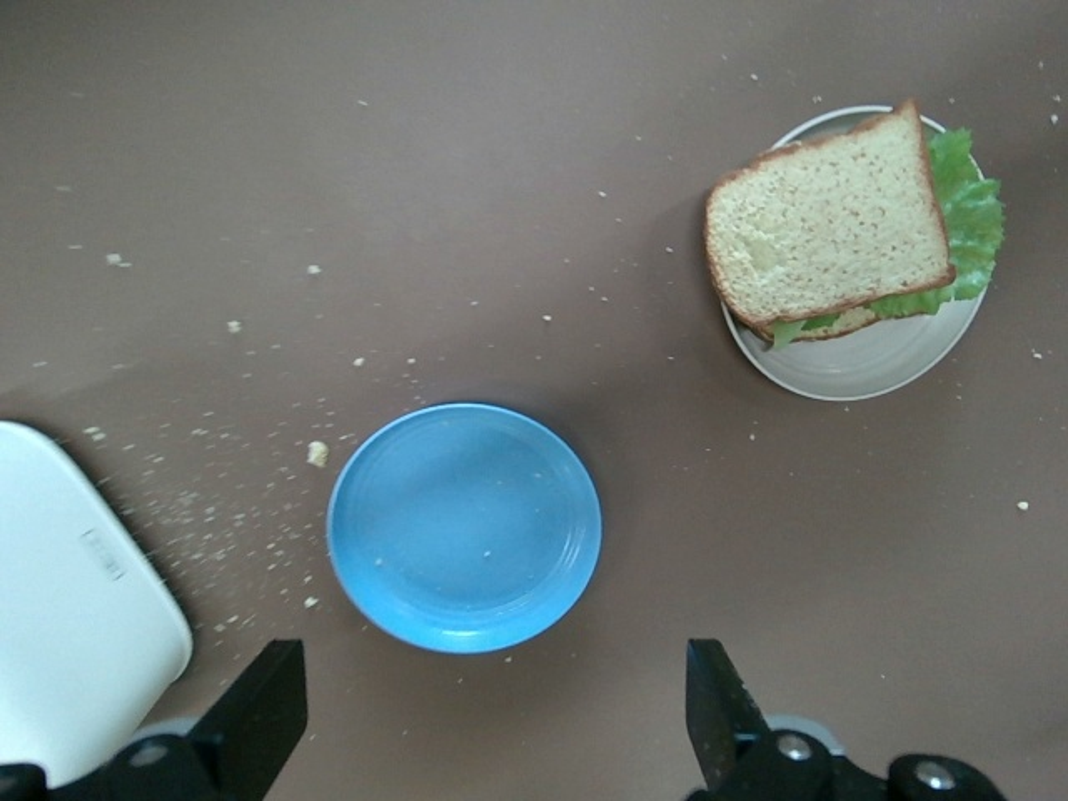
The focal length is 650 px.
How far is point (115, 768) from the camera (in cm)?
10.0
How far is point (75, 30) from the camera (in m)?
0.40
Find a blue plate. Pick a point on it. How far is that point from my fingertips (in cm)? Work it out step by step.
Where the fingertips would meet: pixel (498, 652), depth ≈ 16.4 cm
Blue plate: pixel (464, 524), depth ≈ 48.9 cm
Forward = object depth − fingertip depth = 48.9 − 16.4 = 32.5 cm
Right of the fingertips ≈ -4.6 cm
Down from the fingertips ≈ 2.6 cm
Straight-line distance = √(forward² + right² + down²) = √(32.5² + (-4.6)² + 2.6²) = 32.9 cm
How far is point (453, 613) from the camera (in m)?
0.50
